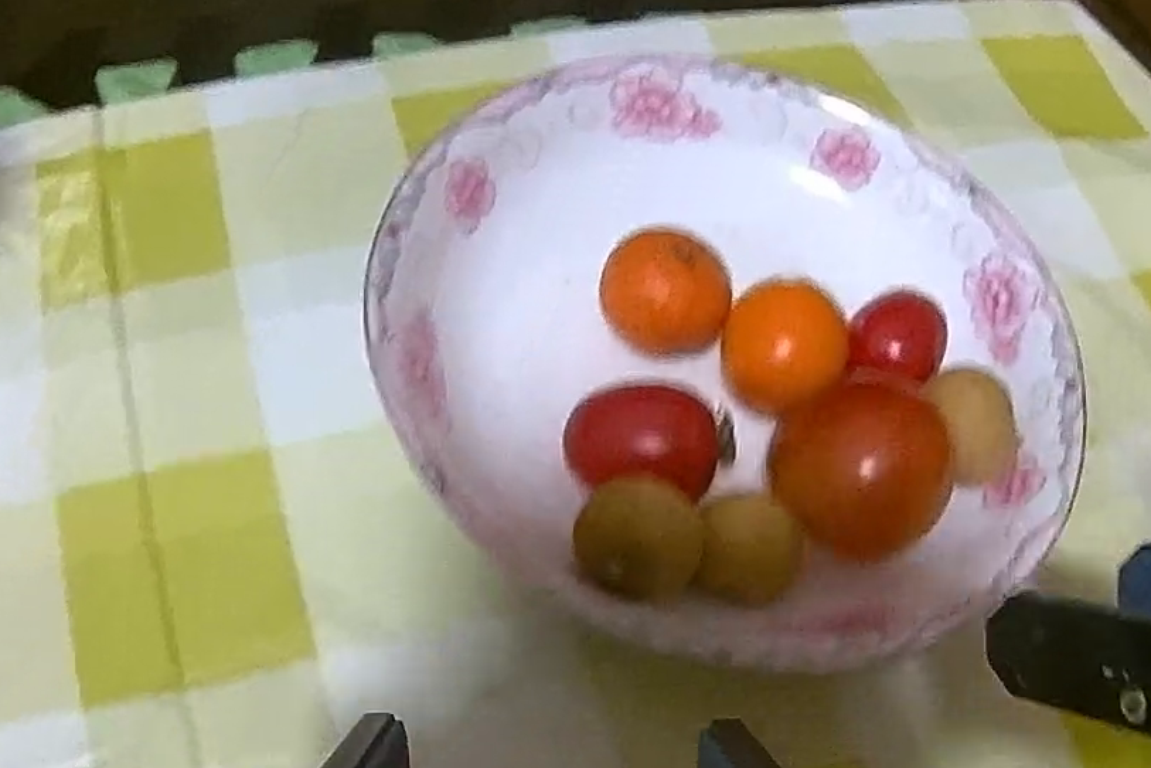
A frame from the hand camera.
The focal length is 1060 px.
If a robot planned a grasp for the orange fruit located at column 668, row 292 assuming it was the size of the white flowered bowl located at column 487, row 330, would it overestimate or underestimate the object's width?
overestimate
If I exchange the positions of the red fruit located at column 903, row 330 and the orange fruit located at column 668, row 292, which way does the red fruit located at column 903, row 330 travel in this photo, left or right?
left
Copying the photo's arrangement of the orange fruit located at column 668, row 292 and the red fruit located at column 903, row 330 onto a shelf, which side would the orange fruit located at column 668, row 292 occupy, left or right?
left
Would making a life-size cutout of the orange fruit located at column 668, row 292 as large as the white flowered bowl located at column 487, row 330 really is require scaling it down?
no
